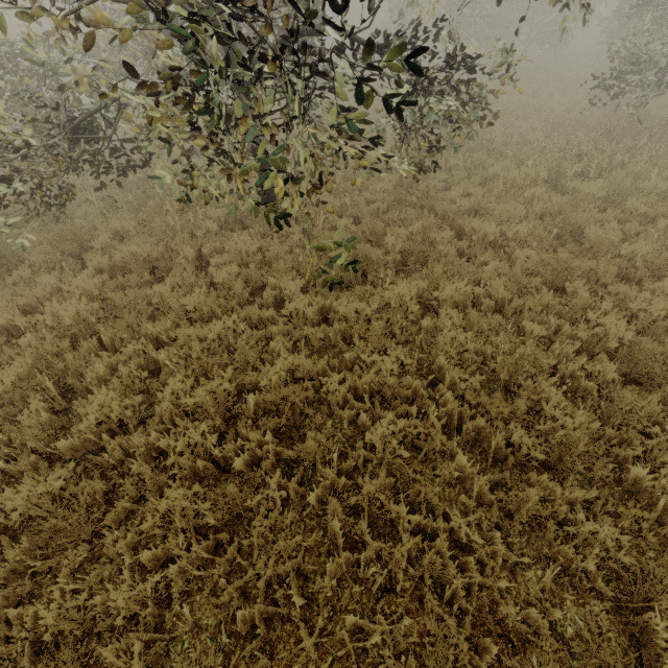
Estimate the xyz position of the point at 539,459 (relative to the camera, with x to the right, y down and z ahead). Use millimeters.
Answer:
(2119, 1300, 3451)

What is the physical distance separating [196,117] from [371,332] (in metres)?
3.28

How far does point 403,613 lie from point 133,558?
2.58 metres

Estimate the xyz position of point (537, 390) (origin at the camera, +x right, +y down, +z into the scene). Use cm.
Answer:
(250, 70, 411)

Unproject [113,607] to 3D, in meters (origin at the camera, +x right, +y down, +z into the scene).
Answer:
(-1.96, 2.43, 2.96)

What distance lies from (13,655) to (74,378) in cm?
289

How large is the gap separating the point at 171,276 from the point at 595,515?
24.3 ft

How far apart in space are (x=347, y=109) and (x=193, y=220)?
6.04 meters

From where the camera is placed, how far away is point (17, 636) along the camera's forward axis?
2.61 meters

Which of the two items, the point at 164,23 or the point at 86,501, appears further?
the point at 86,501

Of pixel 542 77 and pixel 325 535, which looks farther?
pixel 542 77

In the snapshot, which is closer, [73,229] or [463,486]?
[463,486]

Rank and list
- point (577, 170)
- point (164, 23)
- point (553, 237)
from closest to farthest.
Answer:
point (164, 23), point (553, 237), point (577, 170)

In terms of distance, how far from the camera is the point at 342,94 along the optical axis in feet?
9.43

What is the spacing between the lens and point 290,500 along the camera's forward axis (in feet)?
11.8

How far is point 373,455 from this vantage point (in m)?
3.76

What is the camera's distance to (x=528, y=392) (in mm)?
4188

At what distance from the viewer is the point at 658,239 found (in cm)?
685

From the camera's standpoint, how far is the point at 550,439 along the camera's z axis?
3.61 m

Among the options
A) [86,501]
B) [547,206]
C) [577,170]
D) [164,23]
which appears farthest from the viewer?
[577,170]

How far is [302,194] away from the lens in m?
3.02

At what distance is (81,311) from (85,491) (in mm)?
3300

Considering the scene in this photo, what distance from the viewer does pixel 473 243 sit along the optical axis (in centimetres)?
702
